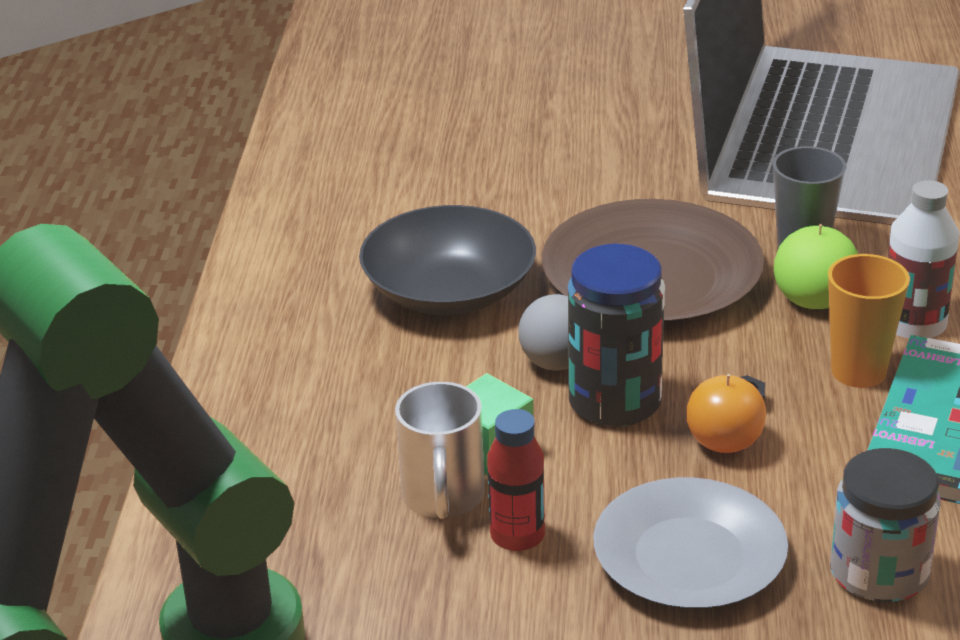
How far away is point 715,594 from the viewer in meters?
1.423

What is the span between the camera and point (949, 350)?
1.657 metres

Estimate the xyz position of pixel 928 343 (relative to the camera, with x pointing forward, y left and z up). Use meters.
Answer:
(1.666, -0.393, -0.021)

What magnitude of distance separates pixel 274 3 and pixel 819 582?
3.053 meters

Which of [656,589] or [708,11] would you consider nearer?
[656,589]

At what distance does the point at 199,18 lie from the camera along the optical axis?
421.9 centimetres

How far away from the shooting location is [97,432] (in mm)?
3015

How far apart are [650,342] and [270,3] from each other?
286.9cm

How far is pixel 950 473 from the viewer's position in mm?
1522

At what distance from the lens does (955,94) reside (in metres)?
2.060

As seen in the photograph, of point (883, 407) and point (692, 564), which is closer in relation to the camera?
point (692, 564)

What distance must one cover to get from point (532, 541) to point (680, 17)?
941 mm

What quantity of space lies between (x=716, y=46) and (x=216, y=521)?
84.5 centimetres

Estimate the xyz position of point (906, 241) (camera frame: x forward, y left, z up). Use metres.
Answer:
(1.651, -0.371, 0.068)

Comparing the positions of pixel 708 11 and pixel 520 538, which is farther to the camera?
pixel 708 11

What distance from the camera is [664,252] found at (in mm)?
1820

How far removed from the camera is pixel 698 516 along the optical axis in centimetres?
150.6
